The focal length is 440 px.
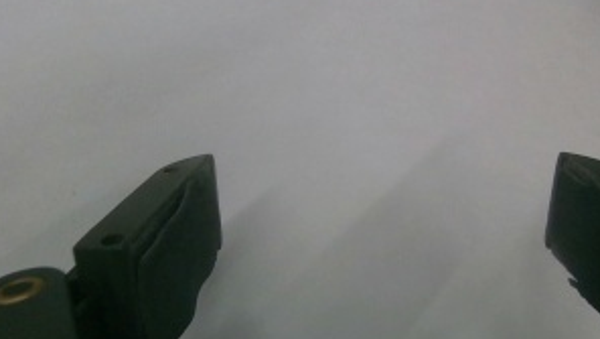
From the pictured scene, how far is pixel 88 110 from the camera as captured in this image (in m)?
0.134

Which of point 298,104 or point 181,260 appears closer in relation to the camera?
point 181,260

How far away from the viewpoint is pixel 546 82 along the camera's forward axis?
0.508 feet

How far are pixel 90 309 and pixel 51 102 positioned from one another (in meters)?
0.089

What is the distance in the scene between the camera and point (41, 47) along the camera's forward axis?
5.62 inches

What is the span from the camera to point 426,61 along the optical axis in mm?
154

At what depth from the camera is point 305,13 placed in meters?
0.160

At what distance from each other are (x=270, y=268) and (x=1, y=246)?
0.065 metres

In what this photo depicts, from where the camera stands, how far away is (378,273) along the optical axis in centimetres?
11.8

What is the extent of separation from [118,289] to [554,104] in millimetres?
151

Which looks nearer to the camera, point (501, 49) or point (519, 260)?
point (519, 260)

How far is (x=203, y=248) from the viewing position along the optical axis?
8.9 centimetres

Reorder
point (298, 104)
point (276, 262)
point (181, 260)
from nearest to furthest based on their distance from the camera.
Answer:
1. point (181, 260)
2. point (276, 262)
3. point (298, 104)

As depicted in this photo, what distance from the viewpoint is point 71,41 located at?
145 mm

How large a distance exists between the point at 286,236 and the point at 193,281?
0.133 ft

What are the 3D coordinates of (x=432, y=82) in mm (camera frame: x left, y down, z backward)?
(-47, -31, -150)

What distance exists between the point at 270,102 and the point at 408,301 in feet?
0.237

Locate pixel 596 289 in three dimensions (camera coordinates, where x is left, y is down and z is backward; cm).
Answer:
(-5.5, 2.2, -7.7)

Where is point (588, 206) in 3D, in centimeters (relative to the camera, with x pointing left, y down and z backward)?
(-5.4, 0.7, -7.8)

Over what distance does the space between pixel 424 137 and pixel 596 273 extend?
0.071 metres

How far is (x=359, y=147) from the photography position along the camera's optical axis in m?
0.136

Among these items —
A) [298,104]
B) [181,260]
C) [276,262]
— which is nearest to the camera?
[181,260]

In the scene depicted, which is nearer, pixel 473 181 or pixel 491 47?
pixel 473 181
